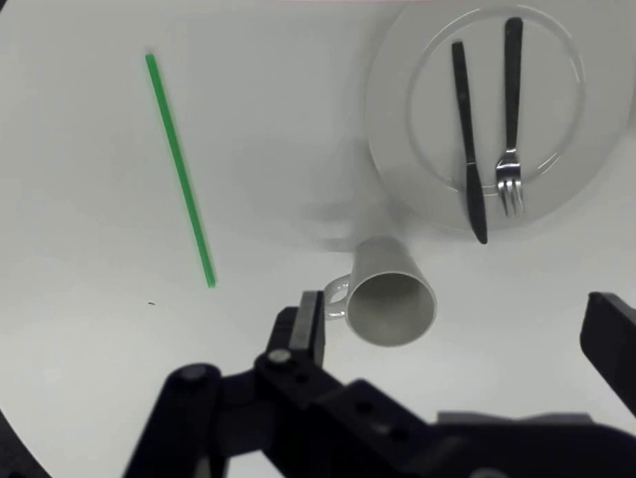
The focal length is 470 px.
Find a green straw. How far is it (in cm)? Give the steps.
Pixel: (150, 58)
Edges: (149, 54), (213, 287)
Apparent size = sqrt((213 - 149)^2 + (287 - 54)^2) = 242 px
Actual size ≈ 25.0 cm
Depth = focal length * actual size / apparent size = 470 * 25.0 / 242 = 48.6 cm
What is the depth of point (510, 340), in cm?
59.4
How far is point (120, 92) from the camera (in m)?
0.46
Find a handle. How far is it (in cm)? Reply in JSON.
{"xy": [335, 308], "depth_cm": 48.5}
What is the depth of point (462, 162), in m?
0.48
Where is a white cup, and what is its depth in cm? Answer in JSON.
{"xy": [384, 306], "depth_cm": 50.2}
